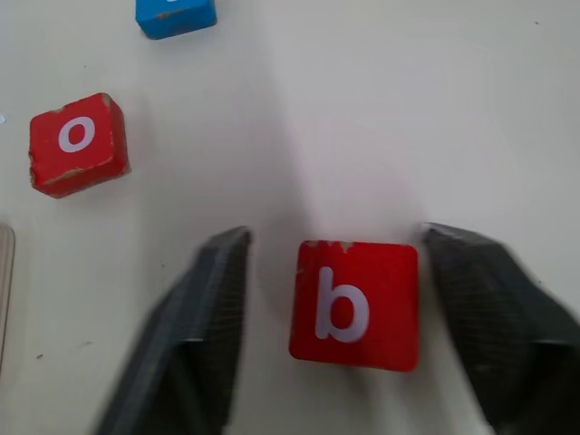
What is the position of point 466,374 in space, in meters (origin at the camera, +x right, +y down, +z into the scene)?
(0.039, 0.034, 0.077)

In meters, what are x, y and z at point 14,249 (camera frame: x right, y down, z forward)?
(-0.095, 0.011, 0.123)

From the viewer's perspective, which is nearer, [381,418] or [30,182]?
[381,418]

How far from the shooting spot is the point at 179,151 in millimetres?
128

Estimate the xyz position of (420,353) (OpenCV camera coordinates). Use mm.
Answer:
(37, 37, 96)

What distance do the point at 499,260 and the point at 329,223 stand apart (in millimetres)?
51

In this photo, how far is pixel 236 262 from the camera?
8.3 centimetres

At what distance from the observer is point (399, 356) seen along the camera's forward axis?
87 mm

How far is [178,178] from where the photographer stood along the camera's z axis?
0.411ft

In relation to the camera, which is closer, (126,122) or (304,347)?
(304,347)

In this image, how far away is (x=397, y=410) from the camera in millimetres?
92

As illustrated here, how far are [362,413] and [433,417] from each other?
1.8 cm

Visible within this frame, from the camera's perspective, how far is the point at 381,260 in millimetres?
94

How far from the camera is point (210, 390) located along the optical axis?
0.217 ft

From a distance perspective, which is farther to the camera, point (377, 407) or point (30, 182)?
point (30, 182)

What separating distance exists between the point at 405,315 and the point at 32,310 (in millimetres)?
118

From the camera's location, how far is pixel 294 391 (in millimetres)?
97

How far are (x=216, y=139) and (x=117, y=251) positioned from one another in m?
0.052

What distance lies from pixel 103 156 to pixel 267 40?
75 mm

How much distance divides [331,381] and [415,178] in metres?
0.066

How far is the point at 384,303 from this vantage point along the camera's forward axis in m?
0.091
